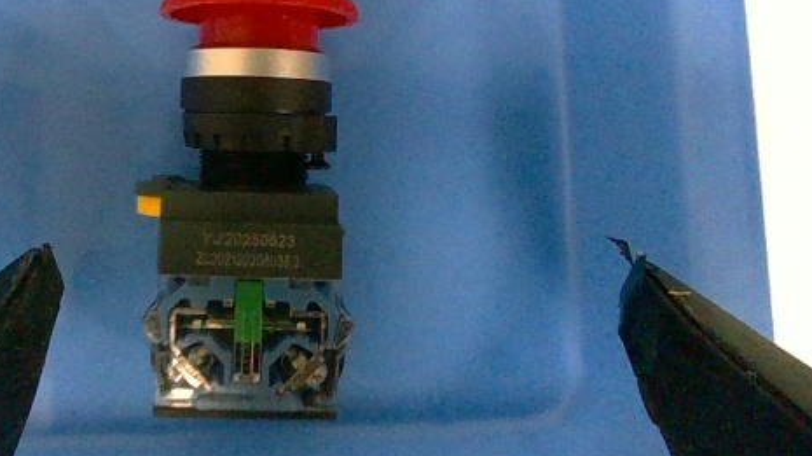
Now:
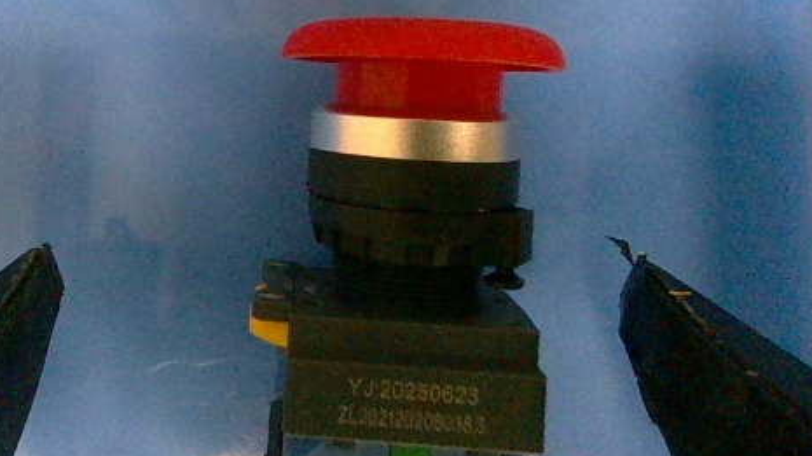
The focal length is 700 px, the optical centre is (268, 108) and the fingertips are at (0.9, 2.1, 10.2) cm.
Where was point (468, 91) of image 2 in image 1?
[292, 30]
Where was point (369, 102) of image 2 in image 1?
[221, 39]
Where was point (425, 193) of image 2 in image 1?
[258, 98]
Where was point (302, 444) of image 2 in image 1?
[172, 283]
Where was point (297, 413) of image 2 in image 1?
[167, 259]
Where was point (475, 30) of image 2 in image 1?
out of view
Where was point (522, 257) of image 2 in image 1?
[329, 148]
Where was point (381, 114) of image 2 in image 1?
[229, 46]
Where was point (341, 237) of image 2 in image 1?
[200, 137]
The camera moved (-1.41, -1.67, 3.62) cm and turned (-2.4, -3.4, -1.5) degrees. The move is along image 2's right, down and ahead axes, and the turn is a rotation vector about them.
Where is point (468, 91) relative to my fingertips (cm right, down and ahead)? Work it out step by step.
Match in image 1: (292, 30)
Lens distortion: small
With the camera's turn undone = (292, 30) rotated by (2.4, 3.4, 1.5) degrees = (336, 1)
Disparity in x = 336 - 468 = -132 px
Pixels from centre = 336 - 268 = 68 px
Depth = (focal length · move right - pixels from centre · move ahead) / disparity = (700 · (-1.41) - 68 · 3.62) / (-132) = (-987 - 246.16) / (-132) = -1233.16 / (-132) = 9.3 cm
Right of the camera = (x - centre x) · depth / focal length = (468 - 268) · 9.3 / 700 = 2.7 cm
Down from the camera = (y - centre y) · depth / focal length = (91 - 108) · 9.3 / 700 = -0.2 cm
Offset = (right, down, depth) - fingertips = (2.7, -0.2, 9.3) - (0.9, 2.1, 10.2) = (1.8, -2.3, -0.9) cm
If I closed now, would that point be between the fingertips? no
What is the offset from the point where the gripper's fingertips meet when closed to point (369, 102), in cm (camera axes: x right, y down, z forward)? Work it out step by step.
Match in image 1: (221, 39)
Lens distortion: small
With the camera's turn undone = (221, 39) rotated by (2.4, 3.4, 1.5) degrees = (265, 9)
Disparity in x = 265 - 369 = -104 px
Pixels from centre = 265 - 268 = -3 px
Depth = (focal length · move right - pixels from centre · move ahead) / disparity = (700 · (-1.41) - (-3) · 3.62) / (-104) = (-987 - (-10.86)) / (-104) = -976.14 / (-104) = 9.4 cm
Right of the camera = (x - centre x) · depth / focal length = (369 - 268) · 9.4 / 700 = 1.4 cm
Down from the camera = (y - centre y) · depth / focal length = (102 - 108) · 9.4 / 700 = -0.1 cm
Offset = (right, down, depth) - fingertips = (1.4, -0.1, 9.4) - (0.9, 2.1, 10.2) = (0.5, -2.2, -0.8) cm
If I closed now, would that point be between the fingertips? no
